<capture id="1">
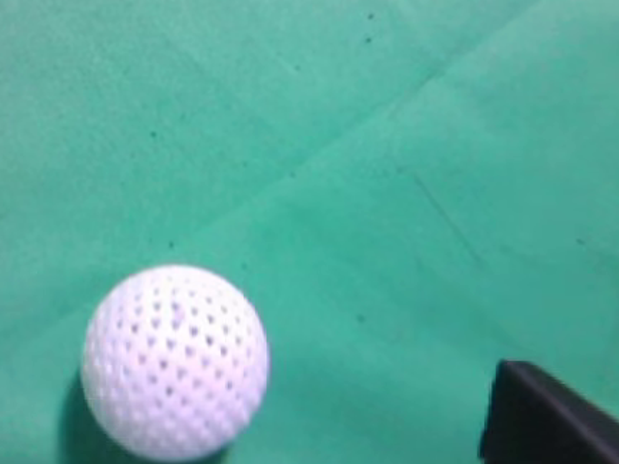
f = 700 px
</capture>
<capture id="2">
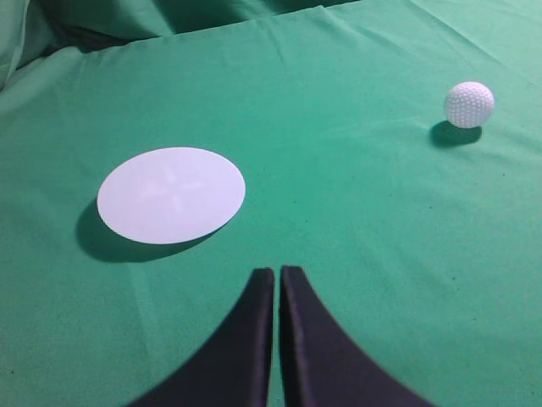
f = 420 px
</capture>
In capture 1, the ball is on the left.
